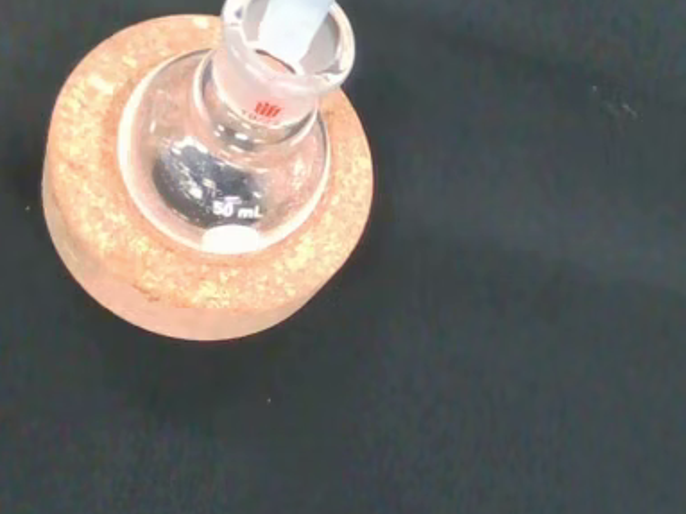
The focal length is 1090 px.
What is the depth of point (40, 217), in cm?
27.6
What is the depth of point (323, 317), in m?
0.30
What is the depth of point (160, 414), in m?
0.27
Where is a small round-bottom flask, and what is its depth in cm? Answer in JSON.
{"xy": [224, 145], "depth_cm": 24.5}
